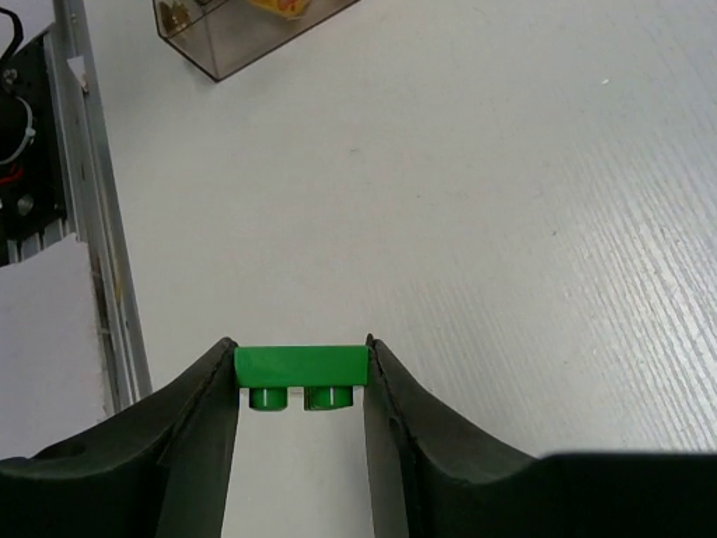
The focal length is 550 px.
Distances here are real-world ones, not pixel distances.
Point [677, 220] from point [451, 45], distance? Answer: 0.173 metres
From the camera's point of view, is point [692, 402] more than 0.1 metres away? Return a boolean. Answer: true
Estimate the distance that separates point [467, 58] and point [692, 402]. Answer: 0.234 metres
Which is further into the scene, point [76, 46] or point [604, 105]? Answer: point [76, 46]
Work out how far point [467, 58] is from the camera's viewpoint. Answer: 0.354 metres
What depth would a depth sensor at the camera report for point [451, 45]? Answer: 0.361 metres
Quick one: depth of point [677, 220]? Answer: 0.287 metres
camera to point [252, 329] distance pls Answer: 0.370 metres
